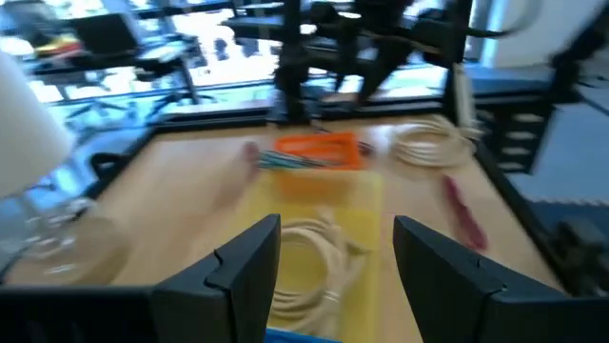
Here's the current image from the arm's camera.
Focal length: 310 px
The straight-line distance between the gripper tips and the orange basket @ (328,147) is 44.9 centimetres.
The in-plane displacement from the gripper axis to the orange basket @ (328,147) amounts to 2.6 centimetres right and 8.7 centimetres down.
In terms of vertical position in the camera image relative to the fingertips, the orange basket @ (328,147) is further up.
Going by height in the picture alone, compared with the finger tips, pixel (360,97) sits higher.
